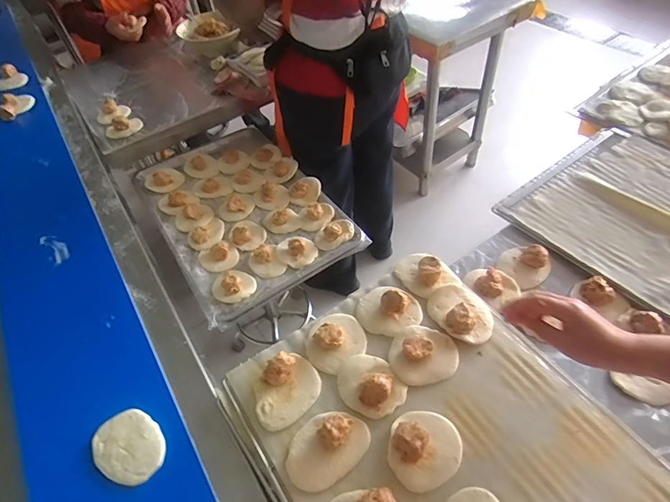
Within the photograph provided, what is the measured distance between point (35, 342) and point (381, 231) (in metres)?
1.236

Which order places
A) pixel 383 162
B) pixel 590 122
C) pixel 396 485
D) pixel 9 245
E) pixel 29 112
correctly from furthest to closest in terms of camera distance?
pixel 383 162 > pixel 29 112 > pixel 590 122 > pixel 9 245 > pixel 396 485

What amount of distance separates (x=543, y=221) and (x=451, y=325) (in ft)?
1.102

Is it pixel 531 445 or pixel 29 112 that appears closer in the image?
pixel 531 445

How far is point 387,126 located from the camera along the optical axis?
1.298 meters

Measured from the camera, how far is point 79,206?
89.9cm

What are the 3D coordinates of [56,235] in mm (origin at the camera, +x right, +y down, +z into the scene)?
(-558, -31, 844)

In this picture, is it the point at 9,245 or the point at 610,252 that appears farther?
the point at 9,245

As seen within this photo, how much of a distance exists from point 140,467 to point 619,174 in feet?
3.270

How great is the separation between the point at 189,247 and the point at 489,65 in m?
1.447

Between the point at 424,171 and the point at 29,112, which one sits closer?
the point at 29,112

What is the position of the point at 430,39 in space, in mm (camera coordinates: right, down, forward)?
(333, -741, 1479)

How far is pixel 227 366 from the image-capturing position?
1497mm

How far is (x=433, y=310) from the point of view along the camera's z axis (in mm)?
663

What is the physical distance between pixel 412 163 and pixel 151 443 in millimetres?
1595

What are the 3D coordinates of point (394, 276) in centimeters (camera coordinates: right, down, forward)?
(10.0, 4.3, 71.0)

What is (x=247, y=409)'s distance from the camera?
58.3 centimetres

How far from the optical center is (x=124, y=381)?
2.085 ft

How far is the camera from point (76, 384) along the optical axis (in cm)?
63.7

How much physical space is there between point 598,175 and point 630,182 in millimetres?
57

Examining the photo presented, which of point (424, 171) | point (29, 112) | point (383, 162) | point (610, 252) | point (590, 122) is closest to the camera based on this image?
point (610, 252)

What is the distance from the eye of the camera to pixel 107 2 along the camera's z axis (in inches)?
57.93

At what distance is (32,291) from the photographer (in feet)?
2.478
